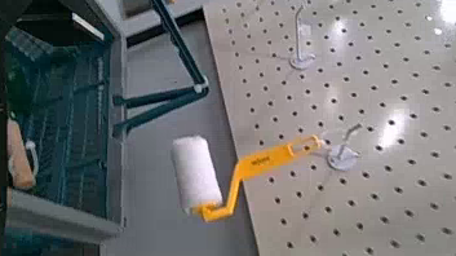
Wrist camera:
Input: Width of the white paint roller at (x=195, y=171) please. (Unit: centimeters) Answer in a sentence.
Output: From the image, the width of the white paint roller at (x=195, y=171) is estimated at 3.9 cm.
